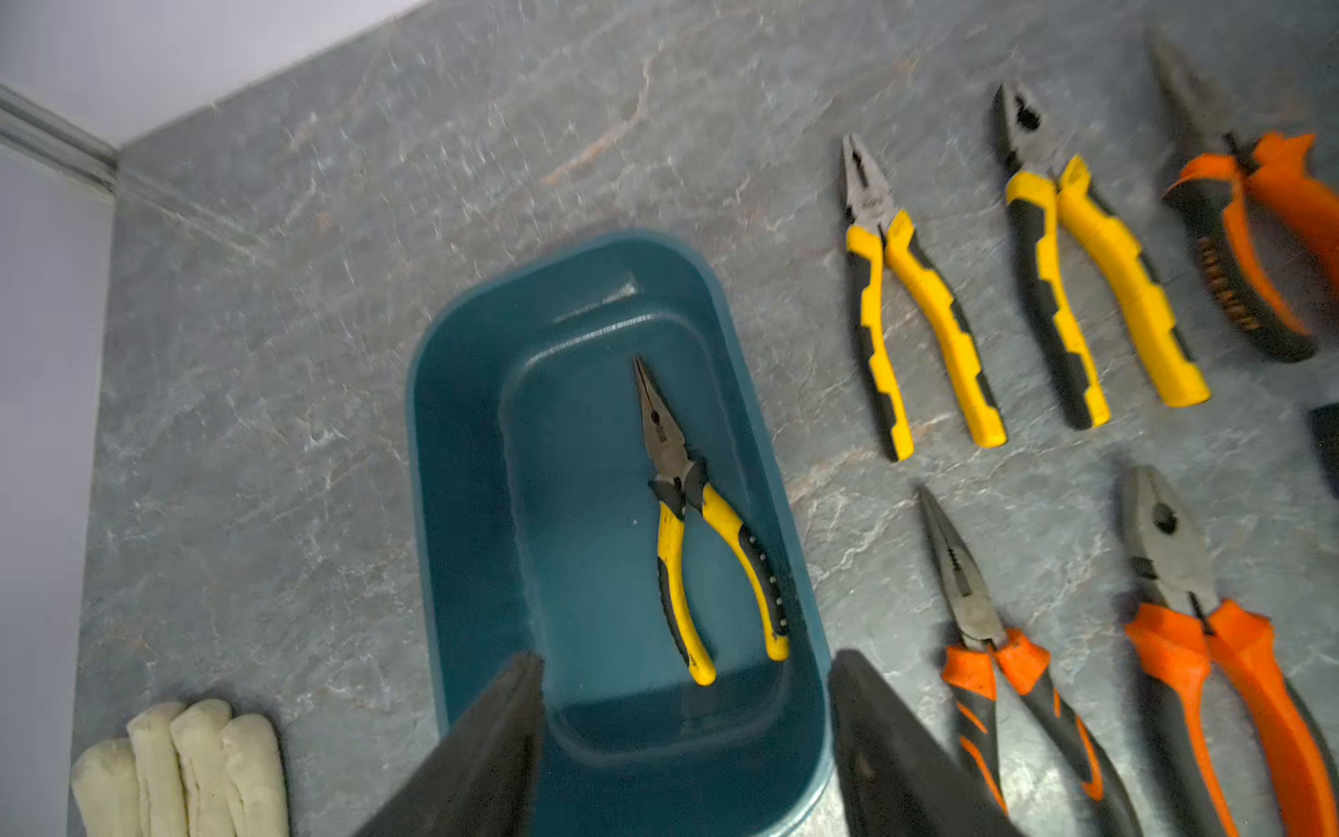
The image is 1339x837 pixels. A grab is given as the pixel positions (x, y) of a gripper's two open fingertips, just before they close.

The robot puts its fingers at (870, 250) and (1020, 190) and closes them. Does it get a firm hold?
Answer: No

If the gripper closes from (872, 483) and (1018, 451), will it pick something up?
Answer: No

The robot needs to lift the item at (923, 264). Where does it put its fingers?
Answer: [[826, 308], [958, 273]]

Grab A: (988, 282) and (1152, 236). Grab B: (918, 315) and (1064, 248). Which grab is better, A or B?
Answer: A

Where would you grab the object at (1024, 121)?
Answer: [[990, 264], [1133, 225]]

